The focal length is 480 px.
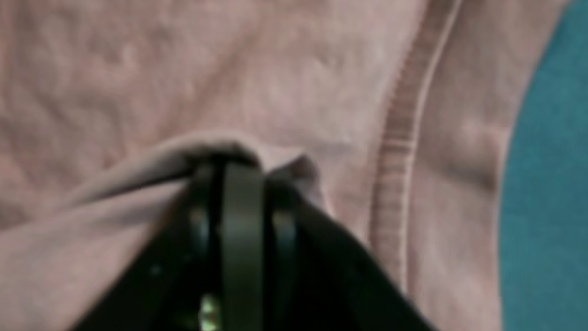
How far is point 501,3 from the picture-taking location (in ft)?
0.413

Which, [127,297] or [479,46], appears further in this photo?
[479,46]

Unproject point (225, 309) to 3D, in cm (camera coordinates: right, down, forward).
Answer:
(-1.3, 2.8, 9.0)

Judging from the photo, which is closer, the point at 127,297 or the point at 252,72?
the point at 127,297

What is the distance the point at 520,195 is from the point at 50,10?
13.9 cm

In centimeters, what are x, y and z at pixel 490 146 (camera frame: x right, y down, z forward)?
(4.7, -0.4, 12.3)

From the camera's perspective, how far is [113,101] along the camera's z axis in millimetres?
137

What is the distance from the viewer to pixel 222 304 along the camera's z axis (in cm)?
9.1

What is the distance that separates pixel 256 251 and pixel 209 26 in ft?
0.239

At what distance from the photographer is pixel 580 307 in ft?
0.382

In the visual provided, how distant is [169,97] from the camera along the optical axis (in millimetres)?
135

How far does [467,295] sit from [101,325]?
90mm

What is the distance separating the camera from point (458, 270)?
12.2cm

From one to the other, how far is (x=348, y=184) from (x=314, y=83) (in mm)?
28

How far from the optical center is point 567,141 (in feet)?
0.399

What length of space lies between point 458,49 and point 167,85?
0.250 feet

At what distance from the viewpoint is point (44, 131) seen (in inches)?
5.48

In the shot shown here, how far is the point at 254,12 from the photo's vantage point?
0.442 ft

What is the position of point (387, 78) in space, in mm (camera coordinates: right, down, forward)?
(23, -22, 128)

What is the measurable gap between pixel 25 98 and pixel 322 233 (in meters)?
0.105
